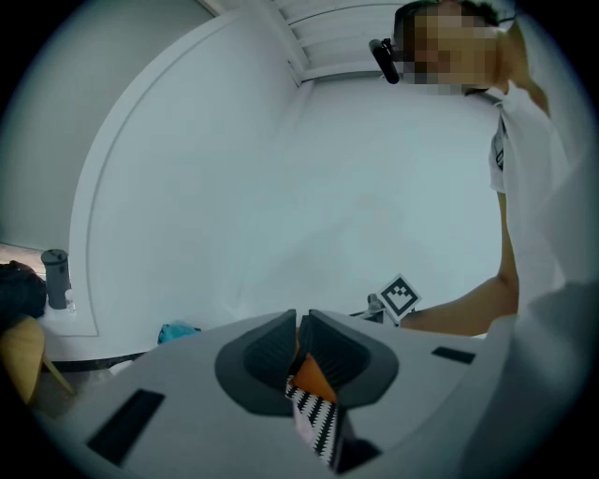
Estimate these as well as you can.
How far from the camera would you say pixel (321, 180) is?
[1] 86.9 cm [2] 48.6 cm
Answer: [1] 86.9 cm
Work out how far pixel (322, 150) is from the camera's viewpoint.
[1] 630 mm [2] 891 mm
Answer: [2] 891 mm
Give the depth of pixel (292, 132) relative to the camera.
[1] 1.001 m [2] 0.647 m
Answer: [1] 1.001 m
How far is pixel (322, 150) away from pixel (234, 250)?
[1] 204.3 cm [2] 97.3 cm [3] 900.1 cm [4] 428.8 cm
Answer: [2] 97.3 cm
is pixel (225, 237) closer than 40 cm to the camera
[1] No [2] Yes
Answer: [1] No
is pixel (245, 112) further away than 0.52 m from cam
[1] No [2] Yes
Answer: [2] Yes
